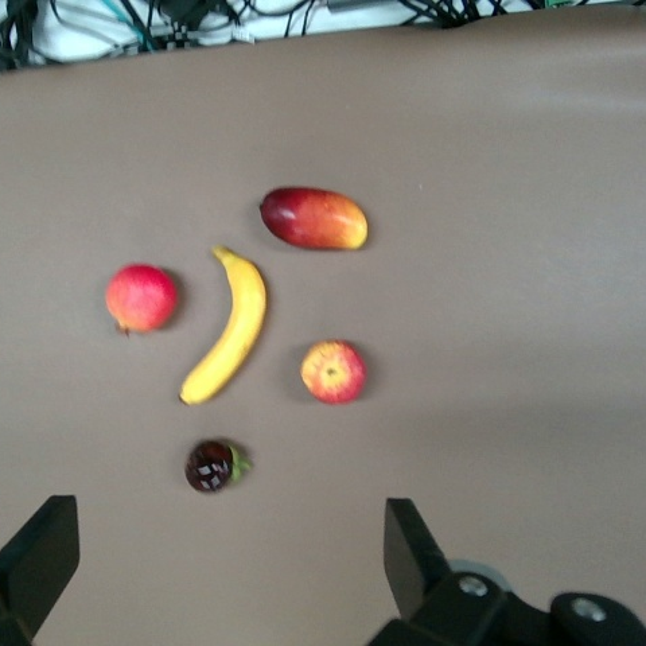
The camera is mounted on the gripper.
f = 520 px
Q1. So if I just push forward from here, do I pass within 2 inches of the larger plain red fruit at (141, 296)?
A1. no

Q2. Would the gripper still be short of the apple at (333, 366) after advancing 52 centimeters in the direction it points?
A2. no

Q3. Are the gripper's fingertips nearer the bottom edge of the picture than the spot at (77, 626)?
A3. No.

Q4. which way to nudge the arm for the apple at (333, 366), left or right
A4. I'm going with right.

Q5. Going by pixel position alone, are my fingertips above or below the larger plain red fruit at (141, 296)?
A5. The fingertips appear below the larger plain red fruit at (141, 296) in the image.

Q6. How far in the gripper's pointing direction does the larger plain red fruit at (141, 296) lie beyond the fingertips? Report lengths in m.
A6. 0.424 meters or so.

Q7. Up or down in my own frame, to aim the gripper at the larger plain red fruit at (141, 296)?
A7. Move up.

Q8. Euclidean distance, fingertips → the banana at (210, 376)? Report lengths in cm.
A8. About 44.8 centimeters.

